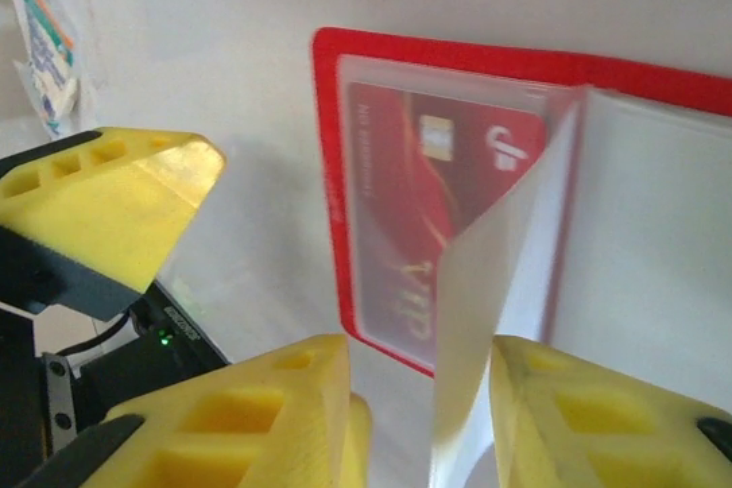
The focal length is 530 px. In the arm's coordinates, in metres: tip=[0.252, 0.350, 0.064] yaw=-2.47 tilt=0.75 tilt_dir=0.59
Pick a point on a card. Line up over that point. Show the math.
Card: pixel (434, 159)
Going straight down, the gripper lands at: (532, 272)
Offset right in the picture ~ -0.033 m
Offset up in the picture ~ 0.017 m
Picture right, in the arm's axes = (cos(yaw), sin(yaw)) = (cos(-2.47), sin(-2.47)) = (-0.783, -0.622)
Picture up, in the arm's axes = (-sin(yaw), cos(yaw)) = (0.622, -0.783)
Move = offset right * picture right + offset up * picture up = -0.033 * (-0.783, -0.622) + 0.017 * (0.622, -0.783) = (0.036, 0.007) m
Target = tip + move = (0.252, 0.350) + (0.036, 0.007) = (0.288, 0.357) m
Distance to move = sqrt(0.036**2 + 0.007**2) = 0.037 m
Lined up before moving (within 0.02 m)? 0.037 >= 0.02, so no
